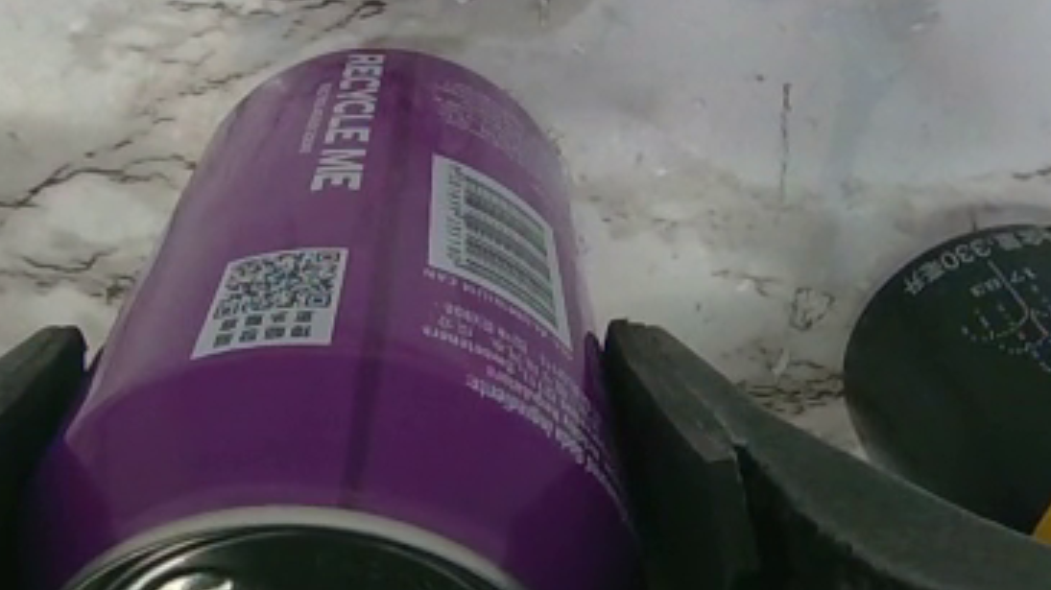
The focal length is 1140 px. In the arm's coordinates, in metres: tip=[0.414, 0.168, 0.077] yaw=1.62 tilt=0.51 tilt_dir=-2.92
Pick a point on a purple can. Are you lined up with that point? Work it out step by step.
Purple can: at (338, 559)
Spot straight below the gripper: (345, 342)
Gap right in the image ≈ 0.006 m
Gap up in the image ≈ 0.011 m (measured parallel to the ground, though from here the point appears below the landing spot)
Image right, in the arm's axes = (cos(yaw), sin(yaw)) = (cos(1.62), sin(1.62)) = (-0.049, 0.999)
Image up, in the arm's axes = (-sin(yaw), cos(yaw)) = (-0.999, -0.049)
Move = gap right * image right + gap up * image up = 0.006 * (-0.049, 0.999) + 0.011 * (-0.999, -0.049) = (-0.011, 0.005) m
New position = tip + move = (0.414, 0.168) + (-0.011, 0.005) = (0.403, 0.173) m
Distance to move = sqrt((-0.011)^2 + 0.005^2) = 0.012 m
Lined up (within 0.02 m)? 0.012 < 0.02, so yes
